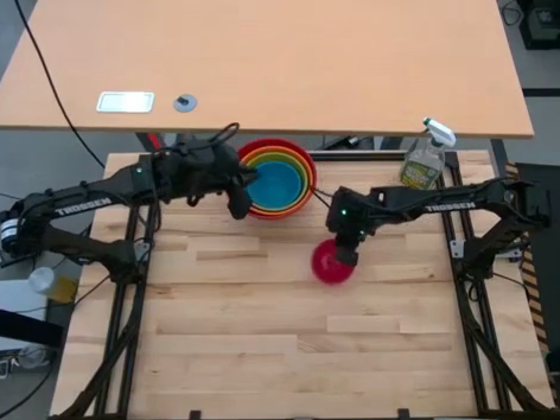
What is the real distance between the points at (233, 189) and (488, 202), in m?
0.49
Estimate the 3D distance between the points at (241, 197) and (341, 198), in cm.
21.9
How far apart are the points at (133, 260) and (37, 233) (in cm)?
26.5
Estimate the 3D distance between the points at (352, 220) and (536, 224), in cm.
36.8
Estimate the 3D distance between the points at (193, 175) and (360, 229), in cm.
40.3
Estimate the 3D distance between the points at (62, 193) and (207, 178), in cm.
25.1
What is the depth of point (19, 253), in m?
0.69
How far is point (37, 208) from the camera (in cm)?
64.4
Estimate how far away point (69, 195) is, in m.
0.66
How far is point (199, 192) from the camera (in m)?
0.75
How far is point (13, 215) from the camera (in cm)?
68.9
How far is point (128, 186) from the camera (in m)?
0.67
